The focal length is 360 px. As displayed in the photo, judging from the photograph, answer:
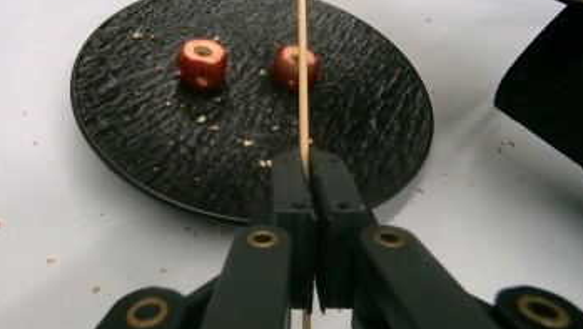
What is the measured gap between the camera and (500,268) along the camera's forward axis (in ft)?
0.620

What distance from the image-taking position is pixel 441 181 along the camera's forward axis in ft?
0.718

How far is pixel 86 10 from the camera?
256mm

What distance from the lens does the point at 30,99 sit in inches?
7.75

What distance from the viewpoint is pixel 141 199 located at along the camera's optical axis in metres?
0.173

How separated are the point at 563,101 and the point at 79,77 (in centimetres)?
24.5

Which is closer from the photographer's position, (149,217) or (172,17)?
(149,217)

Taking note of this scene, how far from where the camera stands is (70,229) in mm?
156

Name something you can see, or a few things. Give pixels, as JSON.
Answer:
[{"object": "thin wooden skewer", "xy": [301, 60]}]

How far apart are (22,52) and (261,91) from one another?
155 mm

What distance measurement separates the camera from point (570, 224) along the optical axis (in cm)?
21.7

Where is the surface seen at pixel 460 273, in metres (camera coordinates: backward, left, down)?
(-0.183, -0.082, 0.053)

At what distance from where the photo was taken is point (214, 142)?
189 mm

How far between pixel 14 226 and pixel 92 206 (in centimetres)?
3.3

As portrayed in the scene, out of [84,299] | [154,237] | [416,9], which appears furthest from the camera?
[416,9]

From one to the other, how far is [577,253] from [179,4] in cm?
28.7

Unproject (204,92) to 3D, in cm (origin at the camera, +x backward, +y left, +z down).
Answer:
(-21.3, 5.2, -4.3)

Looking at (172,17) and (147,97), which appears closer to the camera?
(147,97)
